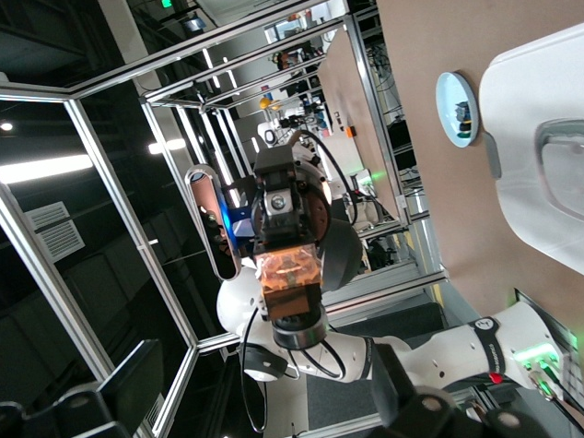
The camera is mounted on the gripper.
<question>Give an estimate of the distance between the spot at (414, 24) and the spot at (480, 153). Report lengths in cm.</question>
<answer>41.5 cm or so.</answer>
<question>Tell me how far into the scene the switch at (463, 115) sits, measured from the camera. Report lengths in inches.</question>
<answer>32.2 in or so.</answer>
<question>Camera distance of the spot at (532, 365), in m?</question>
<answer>That's 0.753 m.</answer>
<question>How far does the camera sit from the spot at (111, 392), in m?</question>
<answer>Roughly 0.113 m from the viewpoint.</answer>
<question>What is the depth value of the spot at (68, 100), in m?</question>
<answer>Close to 1.309 m.</answer>
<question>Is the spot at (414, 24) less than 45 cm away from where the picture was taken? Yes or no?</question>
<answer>No.</answer>
